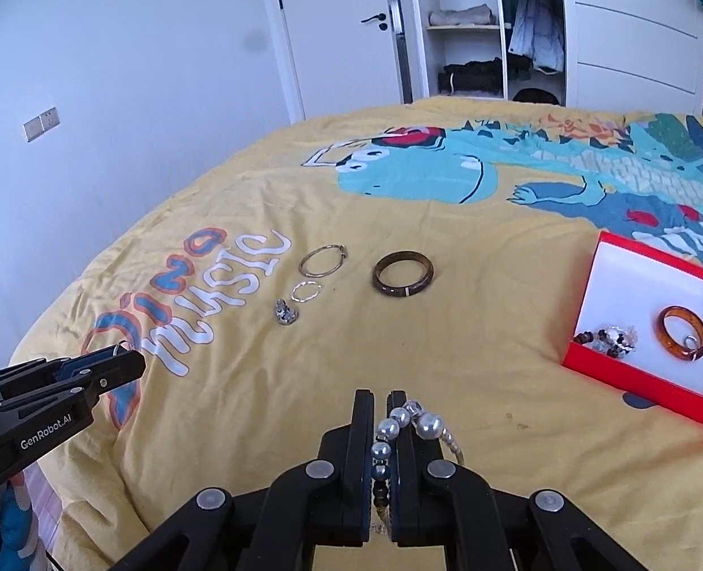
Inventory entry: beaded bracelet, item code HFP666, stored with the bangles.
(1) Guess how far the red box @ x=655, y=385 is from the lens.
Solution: It's 20.8 cm away.
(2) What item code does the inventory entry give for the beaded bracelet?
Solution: The item code for the beaded bracelet is HFP666.
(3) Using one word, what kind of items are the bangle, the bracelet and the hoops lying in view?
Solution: Jewellery
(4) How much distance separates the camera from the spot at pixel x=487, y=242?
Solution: 44.1 cm or so.
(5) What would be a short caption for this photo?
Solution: Gripper sorting jewellery on a bed
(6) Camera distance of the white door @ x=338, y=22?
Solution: 173.0 cm, roughly.
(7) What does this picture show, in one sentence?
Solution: A robotic gripper holds a beaded bracelet over a yellow cartoon-print bedspread, with other jewellery laid out on the bed and in a red-edged box.
